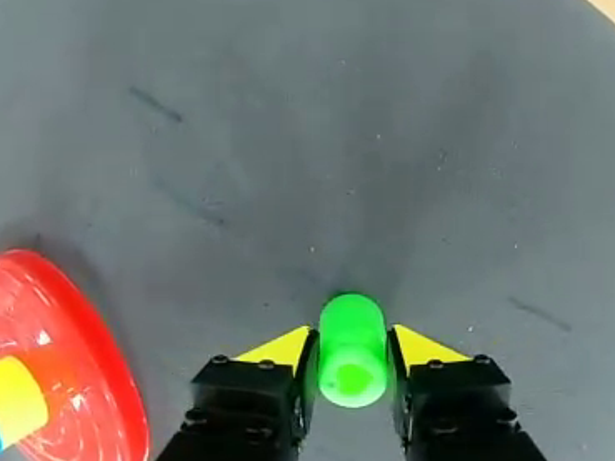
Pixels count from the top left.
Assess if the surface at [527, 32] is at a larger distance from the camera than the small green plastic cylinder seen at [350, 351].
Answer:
yes
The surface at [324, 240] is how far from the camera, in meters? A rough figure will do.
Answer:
It's about 0.15 meters away.
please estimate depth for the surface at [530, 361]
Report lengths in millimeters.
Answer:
The camera is 141 millimeters from the surface at [530, 361].
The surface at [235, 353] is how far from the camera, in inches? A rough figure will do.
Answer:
About 6 inches from the camera.
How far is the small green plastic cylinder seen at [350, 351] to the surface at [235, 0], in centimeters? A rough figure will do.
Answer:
Around 17 centimeters, point to point.
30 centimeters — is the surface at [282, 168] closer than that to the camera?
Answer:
yes
